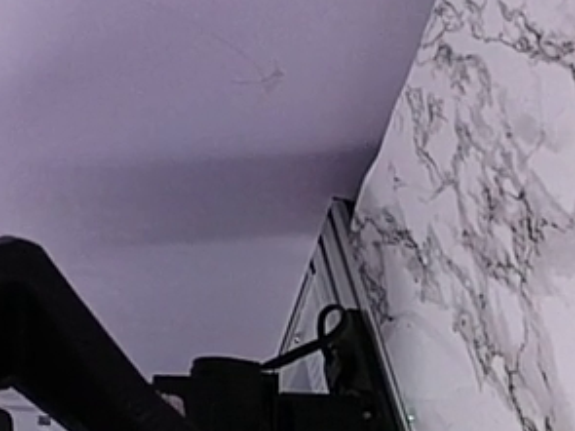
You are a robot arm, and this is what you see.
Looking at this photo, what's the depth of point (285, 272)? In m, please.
Around 0.644 m.
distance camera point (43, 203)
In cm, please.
The depth is 54.9 cm.
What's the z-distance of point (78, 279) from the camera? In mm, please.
Maybe 611 mm.
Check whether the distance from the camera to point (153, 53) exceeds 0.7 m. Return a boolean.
False
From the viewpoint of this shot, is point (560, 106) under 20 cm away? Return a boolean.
False
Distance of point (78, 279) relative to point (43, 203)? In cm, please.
It comes to 9.5 cm.
